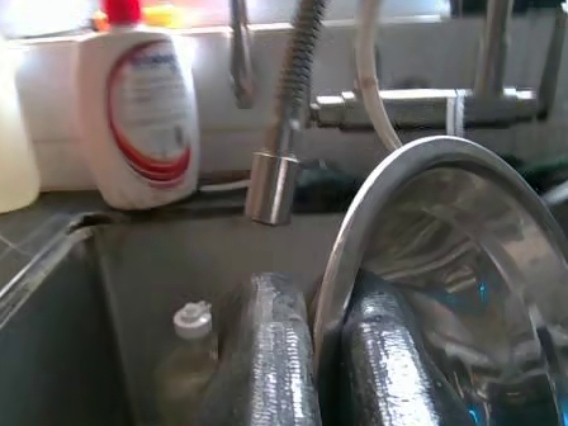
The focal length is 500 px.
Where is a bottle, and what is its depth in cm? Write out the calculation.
Location: (138, 131)
Endpoints: (77, 92), (191, 83)
Size in pixels = √((191 − 77)² + (92 − 83)²) = 114 px
Actual size ≈ 8.6 cm
Distance = focal length × actual size / size in pixels = 500 × 8.6 / 114 = 37.7 cm
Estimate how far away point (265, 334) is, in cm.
7.0
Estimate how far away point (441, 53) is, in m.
0.41
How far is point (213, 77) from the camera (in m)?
0.43
